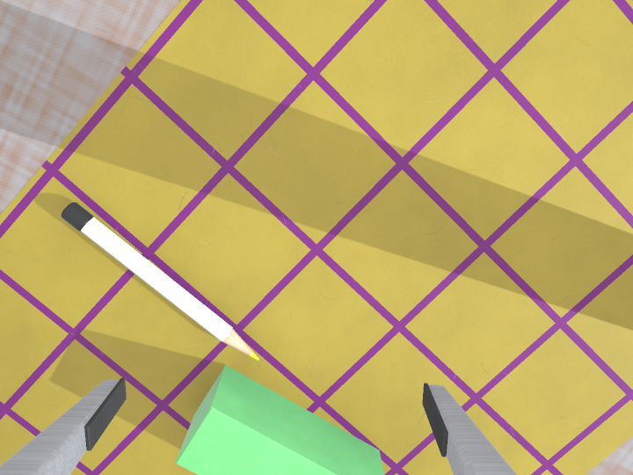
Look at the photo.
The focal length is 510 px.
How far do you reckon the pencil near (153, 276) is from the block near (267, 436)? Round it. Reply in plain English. Somewhere around 9 cm.
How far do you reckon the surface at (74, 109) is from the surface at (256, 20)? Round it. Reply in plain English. Somewhere around 9 cm.
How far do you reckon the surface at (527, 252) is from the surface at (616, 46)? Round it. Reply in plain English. Somewhere around 10 cm.
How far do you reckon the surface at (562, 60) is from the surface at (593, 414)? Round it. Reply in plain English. Somewhere around 19 cm.
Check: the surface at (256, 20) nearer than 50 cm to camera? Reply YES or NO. YES
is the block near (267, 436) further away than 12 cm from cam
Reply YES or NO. YES
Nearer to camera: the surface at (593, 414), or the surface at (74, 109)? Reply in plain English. That would be the surface at (74, 109).
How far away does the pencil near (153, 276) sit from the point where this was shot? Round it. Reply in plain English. It's about 24 cm away.
